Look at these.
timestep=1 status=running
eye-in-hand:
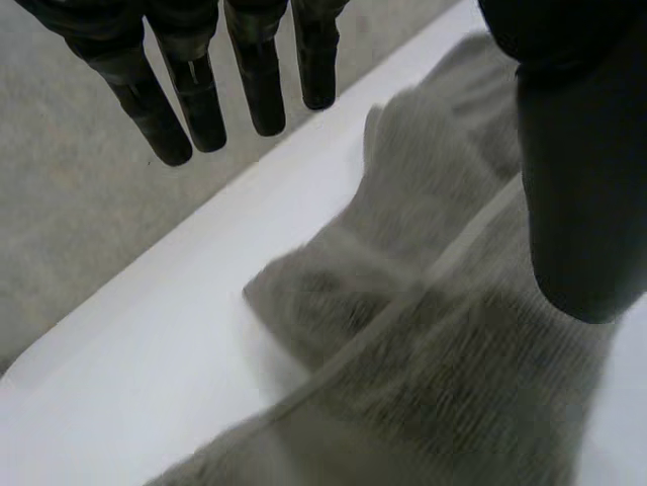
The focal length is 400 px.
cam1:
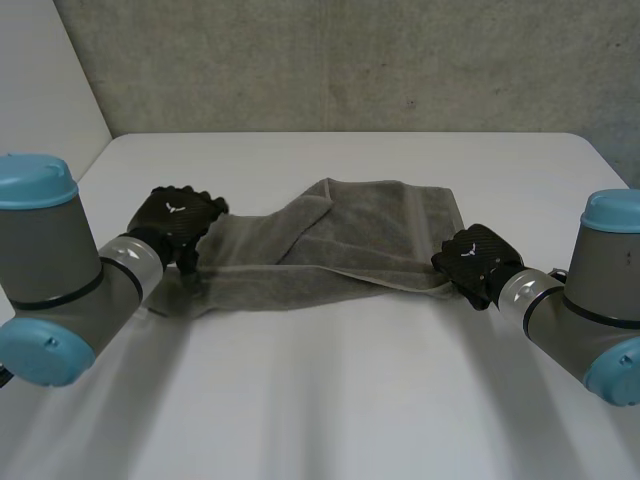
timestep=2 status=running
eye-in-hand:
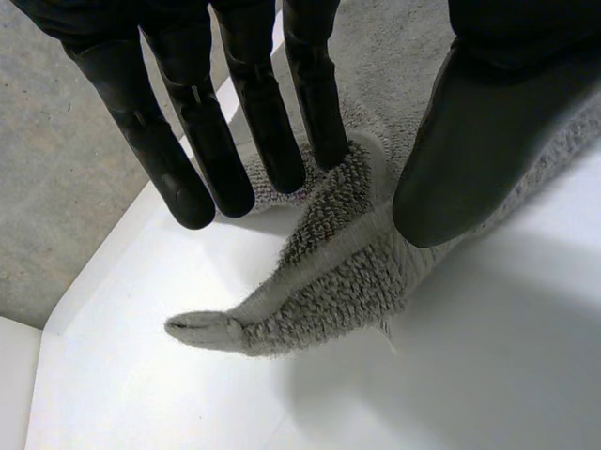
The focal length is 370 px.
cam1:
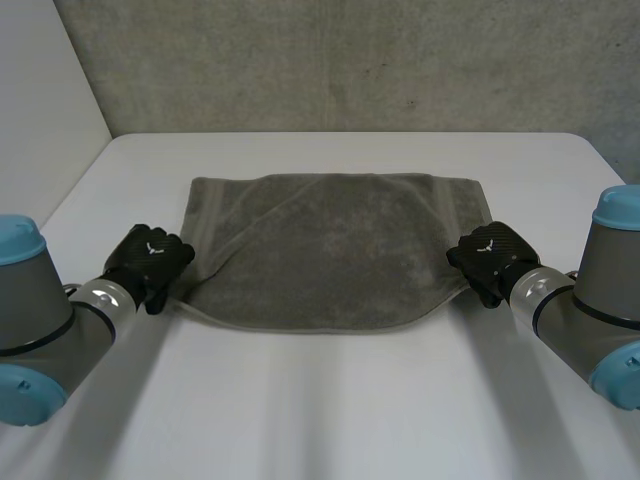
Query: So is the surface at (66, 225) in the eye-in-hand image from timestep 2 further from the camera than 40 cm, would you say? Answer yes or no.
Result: Yes.
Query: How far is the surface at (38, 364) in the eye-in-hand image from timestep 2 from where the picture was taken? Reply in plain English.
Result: Close to 48.4 cm.
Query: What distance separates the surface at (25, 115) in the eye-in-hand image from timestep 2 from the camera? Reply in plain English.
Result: Roughly 51.5 cm from the viewpoint.
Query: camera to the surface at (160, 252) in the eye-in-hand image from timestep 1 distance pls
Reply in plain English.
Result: 57.5 cm, roughly.
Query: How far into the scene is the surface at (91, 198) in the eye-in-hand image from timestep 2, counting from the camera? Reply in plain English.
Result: I'd say 58.1 cm.
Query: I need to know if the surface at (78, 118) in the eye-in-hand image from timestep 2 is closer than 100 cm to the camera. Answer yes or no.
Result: Yes.
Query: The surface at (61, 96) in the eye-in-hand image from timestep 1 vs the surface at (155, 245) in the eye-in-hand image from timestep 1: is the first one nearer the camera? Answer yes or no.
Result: Yes.
